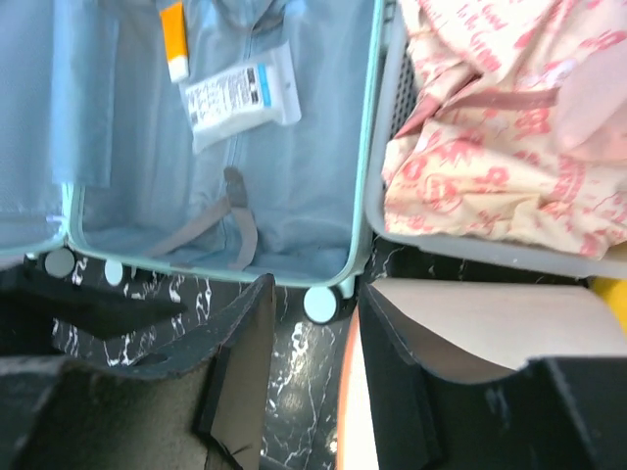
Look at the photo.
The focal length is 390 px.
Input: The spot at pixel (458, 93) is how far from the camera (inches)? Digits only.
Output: 13.3
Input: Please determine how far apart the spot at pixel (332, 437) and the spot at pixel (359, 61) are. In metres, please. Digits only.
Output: 0.488
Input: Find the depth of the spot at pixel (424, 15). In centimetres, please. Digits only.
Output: 36.1
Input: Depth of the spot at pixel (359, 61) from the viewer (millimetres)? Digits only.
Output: 477
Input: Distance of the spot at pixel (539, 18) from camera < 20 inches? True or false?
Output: True.
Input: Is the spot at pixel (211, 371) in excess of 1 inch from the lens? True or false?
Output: True.
